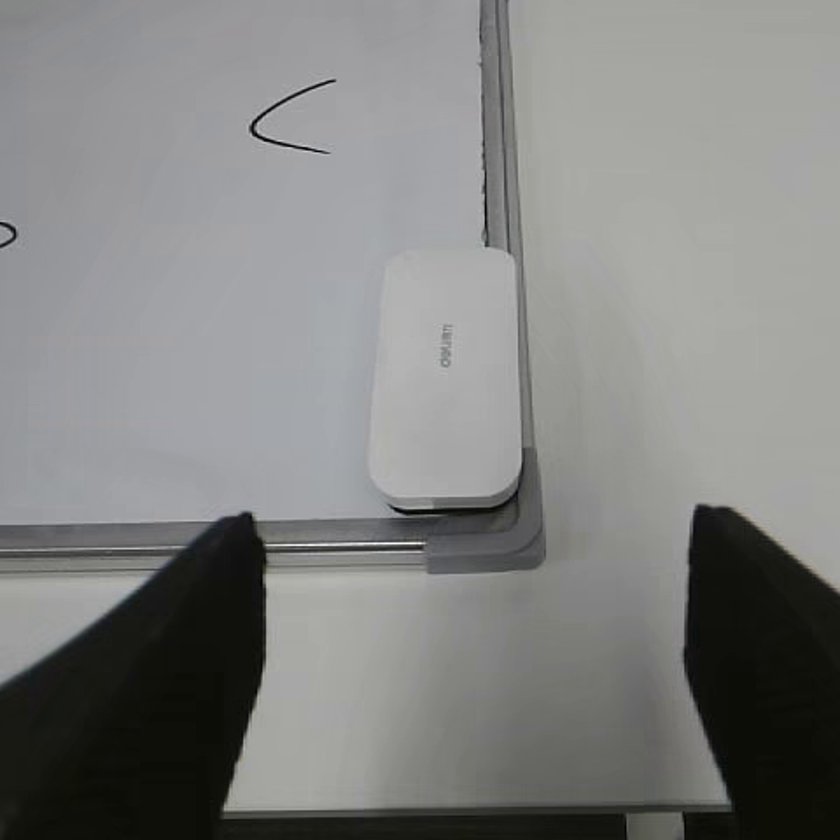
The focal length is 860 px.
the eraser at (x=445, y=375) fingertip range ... 23.5 centimeters
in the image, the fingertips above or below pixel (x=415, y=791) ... above
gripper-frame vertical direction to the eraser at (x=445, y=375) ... down
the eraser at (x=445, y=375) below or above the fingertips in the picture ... above
